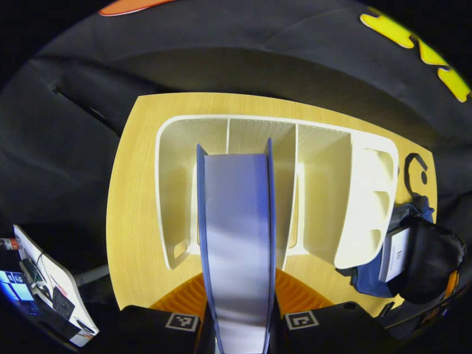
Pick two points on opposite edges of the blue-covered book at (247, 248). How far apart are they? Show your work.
True span: about 4.4 cm
Endpoints: (200, 250), (275, 248)
Apparent span = sqrt((275 - 200)^2 + (250 - 248)^2) = 75 px
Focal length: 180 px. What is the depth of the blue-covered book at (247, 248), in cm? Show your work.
Distance = focal length * true span / apparent span = 180 * 4.4 / 75 = 10.6 cm
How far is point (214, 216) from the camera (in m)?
0.100
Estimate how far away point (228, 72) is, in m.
0.282
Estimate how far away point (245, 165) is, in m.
0.104
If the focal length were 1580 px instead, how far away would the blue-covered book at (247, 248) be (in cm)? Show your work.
Distance = focal length * true span / apparent span = 1580 * 4.4 / 75 = 92.7 cm
